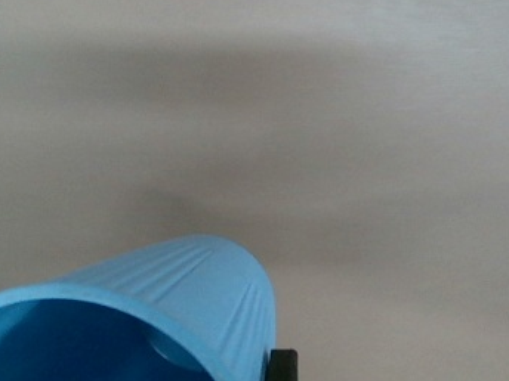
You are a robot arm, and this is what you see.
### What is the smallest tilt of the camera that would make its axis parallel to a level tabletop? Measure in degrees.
73°.

